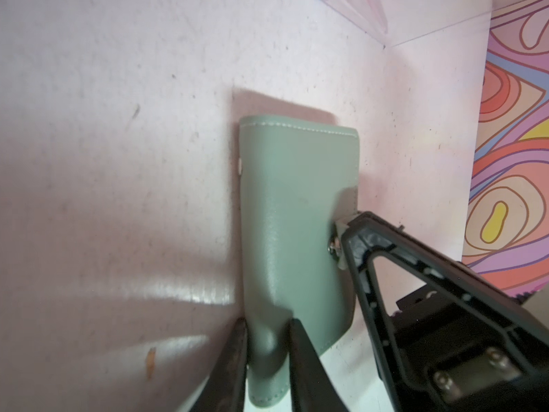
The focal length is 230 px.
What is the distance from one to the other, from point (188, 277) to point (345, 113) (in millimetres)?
114

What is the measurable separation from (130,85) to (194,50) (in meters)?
0.02

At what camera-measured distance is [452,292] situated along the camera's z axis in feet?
0.31

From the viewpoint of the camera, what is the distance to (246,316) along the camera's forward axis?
0.295 feet

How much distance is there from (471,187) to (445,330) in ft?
2.07

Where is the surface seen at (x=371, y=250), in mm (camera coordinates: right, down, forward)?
(41, 18, 101)

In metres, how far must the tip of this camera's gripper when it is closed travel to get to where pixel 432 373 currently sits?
0.07

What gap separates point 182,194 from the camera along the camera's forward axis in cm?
7.4

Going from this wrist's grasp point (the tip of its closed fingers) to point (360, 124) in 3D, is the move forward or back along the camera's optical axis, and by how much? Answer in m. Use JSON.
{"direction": "forward", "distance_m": 0.053}

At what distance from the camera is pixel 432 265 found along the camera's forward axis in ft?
0.31

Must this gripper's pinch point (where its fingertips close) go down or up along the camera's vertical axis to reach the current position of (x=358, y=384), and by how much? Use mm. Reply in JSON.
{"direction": "down", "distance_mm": 88}

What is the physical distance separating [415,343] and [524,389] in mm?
34

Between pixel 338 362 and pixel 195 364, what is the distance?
11.7 centimetres

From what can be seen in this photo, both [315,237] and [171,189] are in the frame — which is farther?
[315,237]

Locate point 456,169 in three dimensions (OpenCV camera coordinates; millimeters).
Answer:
(299, -57, 390)

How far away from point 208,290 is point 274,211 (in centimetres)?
3.7

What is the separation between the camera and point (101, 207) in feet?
0.19

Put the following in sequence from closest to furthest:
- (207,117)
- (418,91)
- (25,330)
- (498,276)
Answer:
(25,330) < (207,117) < (418,91) < (498,276)

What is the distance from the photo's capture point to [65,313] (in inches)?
2.23

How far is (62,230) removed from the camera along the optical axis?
54 mm

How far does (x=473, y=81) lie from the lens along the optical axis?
0.42 m

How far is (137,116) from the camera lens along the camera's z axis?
62 mm

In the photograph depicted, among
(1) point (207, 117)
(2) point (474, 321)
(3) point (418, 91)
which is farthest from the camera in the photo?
(3) point (418, 91)

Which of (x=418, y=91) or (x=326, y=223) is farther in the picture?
(x=418, y=91)

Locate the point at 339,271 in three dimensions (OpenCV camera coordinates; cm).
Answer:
(3.3, 3.1, 12.0)

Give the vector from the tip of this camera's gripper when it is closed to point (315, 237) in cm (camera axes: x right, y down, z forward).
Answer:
(2.2, -3.7, 0.7)
